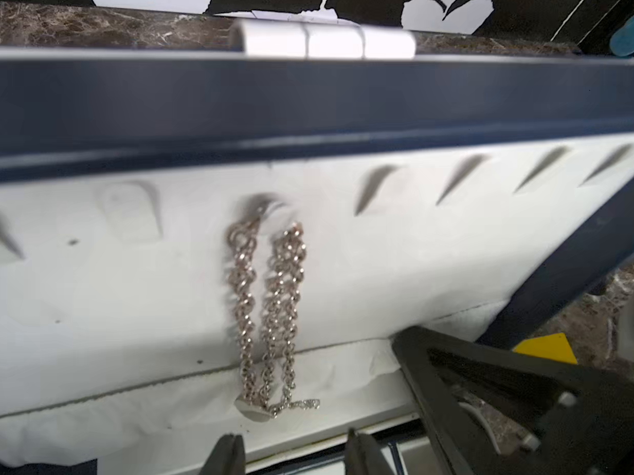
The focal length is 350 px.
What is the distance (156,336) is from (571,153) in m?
0.121

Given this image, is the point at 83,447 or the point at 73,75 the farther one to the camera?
the point at 83,447

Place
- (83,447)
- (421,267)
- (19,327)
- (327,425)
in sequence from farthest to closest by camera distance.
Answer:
(327,425) > (83,447) > (421,267) > (19,327)

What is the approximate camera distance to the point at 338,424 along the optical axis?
0.594 feet

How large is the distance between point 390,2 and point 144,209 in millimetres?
522

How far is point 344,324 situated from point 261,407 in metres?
0.059

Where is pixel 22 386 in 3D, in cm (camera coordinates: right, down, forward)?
(-8.8, 4.2, 9.6)

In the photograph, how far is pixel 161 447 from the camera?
154mm

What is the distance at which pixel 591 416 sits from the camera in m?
0.113

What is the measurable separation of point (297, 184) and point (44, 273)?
5.5 cm

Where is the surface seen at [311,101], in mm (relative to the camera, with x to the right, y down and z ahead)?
(-1, -23, 64)

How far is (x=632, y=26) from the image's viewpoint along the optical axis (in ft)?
1.127

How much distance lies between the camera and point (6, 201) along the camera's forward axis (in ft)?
0.174

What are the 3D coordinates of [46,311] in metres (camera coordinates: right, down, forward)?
(-0.064, 0.017, 0.077)

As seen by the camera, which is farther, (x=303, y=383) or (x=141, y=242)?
(x=303, y=383)

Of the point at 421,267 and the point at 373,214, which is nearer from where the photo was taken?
the point at 373,214

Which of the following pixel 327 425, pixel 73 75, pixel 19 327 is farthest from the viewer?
pixel 327 425

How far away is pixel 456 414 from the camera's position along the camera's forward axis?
0.127 m

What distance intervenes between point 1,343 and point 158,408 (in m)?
0.067

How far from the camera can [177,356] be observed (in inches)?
4.36

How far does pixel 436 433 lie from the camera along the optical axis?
13.1 cm

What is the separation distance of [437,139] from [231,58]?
42mm

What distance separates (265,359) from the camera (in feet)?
0.422
